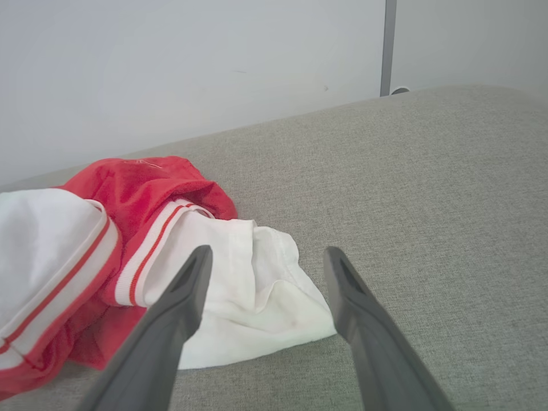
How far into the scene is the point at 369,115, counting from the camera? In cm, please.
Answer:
34 cm
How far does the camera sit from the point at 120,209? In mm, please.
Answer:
201 mm
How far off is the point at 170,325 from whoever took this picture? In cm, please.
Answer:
7 cm
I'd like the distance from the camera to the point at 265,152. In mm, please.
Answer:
313 mm
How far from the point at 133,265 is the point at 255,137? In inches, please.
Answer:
9 in
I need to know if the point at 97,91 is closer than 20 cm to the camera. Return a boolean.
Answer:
false
